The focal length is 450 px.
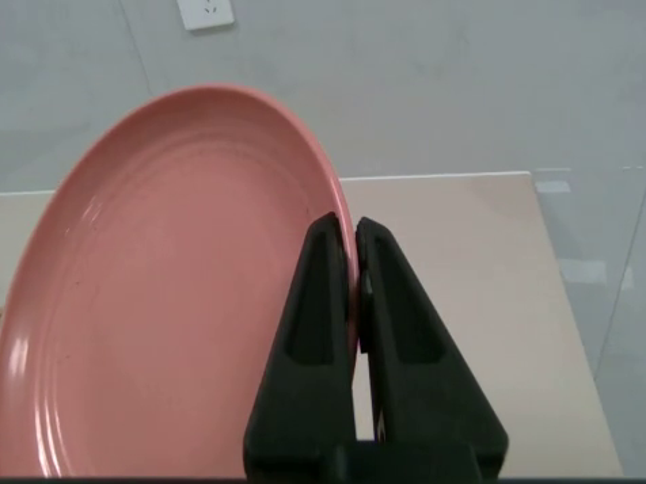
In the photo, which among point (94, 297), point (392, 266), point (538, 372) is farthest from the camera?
point (538, 372)

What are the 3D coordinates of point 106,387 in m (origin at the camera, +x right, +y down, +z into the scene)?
(-0.080, 0.054, 0.162)

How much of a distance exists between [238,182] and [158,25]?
702mm

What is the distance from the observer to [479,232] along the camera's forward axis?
21.65 inches

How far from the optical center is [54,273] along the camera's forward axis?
0.177m

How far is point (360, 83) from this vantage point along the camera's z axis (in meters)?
0.687

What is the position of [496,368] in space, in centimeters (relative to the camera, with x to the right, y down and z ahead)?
(15.0, 11.0, 38.4)

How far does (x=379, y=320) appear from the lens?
0.085 meters

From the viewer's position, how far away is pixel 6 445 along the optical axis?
156 mm

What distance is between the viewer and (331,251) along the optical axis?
0.336 feet

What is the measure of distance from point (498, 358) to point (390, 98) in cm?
44.5

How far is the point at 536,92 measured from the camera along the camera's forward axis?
2.062ft

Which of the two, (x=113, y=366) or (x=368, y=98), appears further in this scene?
(x=368, y=98)

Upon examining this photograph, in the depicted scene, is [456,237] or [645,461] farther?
[645,461]

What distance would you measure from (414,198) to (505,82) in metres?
0.211

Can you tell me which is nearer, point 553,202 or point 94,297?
point 94,297

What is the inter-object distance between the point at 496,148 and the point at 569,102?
0.115 metres

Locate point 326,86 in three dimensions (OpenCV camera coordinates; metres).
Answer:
(0.005, -0.249, 0.704)

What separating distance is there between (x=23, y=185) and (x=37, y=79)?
299mm

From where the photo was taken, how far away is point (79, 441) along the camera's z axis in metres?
0.157

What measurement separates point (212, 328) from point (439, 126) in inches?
24.58

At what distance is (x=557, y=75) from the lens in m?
0.609

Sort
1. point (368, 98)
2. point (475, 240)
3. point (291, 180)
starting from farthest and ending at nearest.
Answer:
point (368, 98), point (475, 240), point (291, 180)
